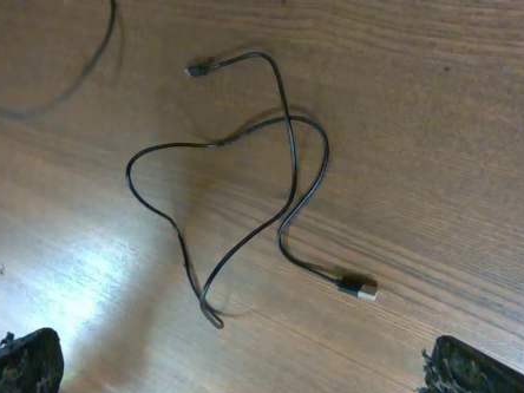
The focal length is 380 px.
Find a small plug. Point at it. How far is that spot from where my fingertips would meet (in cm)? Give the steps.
Where the fingertips would meet: at (248, 352), depth ≈ 9.5 cm
Small plug: at (355, 283), depth ≈ 30.4 cm
Forward = object depth − fingertip depth = 30.4 − 9.5 = 20.9 cm
Right of the fingertips ≈ 8.5 cm
Down from the fingertips ≈ 2.2 cm
Straight-line distance = √(forward² + right² + down²) = √(20.9² + 8.5² + 2.2²) = 22.7 cm
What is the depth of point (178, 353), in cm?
39.8
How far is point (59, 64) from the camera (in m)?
0.430
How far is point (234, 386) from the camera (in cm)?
37.1
